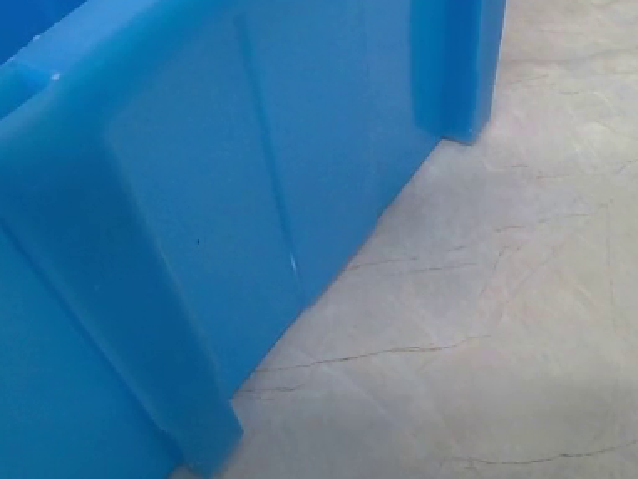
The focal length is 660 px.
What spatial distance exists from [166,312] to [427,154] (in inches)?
5.01

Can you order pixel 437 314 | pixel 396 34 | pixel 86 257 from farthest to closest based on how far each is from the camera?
pixel 437 314 > pixel 396 34 > pixel 86 257

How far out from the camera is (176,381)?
5.33 inches

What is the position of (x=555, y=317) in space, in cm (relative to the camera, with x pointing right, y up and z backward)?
(6.6, -2.2, -18.1)

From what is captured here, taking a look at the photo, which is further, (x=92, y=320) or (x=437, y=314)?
(x=437, y=314)

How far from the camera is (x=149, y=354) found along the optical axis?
0.12 m

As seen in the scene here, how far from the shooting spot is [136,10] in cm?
9.2

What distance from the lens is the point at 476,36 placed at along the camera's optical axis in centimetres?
19.0

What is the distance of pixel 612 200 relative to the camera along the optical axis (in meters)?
0.20

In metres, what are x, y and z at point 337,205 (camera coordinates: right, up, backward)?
(0.005, 0.009, -0.177)

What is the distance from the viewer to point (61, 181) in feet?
0.30

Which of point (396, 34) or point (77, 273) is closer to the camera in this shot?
point (77, 273)

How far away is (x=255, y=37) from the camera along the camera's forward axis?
115 mm

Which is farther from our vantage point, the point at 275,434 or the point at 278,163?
the point at 275,434

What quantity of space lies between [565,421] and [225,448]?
0.09 meters

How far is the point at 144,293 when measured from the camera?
117 millimetres

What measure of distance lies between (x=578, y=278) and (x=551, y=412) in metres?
0.04

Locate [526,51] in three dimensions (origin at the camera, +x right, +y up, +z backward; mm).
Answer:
(82, 74, -259)

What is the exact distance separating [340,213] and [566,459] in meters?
0.09

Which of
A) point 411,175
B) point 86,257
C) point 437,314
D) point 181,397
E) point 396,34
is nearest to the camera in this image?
point 86,257

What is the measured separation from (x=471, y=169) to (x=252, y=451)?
4.61 inches

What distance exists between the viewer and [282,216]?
15.3cm

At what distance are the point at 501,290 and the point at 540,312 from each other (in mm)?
13
